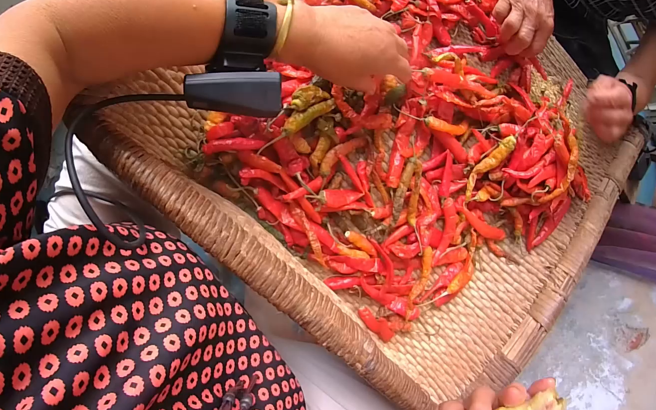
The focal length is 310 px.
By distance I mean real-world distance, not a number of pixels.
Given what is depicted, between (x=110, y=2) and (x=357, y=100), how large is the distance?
0.27m

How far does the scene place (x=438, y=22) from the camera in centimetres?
32.7

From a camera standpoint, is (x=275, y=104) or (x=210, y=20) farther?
(x=275, y=104)

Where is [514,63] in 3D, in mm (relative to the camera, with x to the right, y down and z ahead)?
(292, -213, 368)

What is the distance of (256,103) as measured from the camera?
0.20 metres

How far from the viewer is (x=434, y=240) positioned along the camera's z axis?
364 mm

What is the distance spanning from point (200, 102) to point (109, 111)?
0.11 meters

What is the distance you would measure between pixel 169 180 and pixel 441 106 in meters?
0.30

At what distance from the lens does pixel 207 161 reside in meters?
0.29

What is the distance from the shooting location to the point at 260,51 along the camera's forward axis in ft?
0.65

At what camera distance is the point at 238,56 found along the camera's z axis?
0.20 meters

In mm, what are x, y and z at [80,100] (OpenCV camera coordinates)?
(-191, -89, 174)

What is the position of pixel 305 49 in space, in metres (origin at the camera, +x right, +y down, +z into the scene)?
(-0.013, -0.116, 0.208)

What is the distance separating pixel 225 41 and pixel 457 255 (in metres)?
0.34

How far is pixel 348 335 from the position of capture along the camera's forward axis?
24.5 centimetres

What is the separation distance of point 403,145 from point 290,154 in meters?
0.13

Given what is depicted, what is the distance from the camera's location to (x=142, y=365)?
0.370ft

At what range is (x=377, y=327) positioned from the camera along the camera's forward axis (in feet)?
1.14

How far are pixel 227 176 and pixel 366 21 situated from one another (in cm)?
20.8
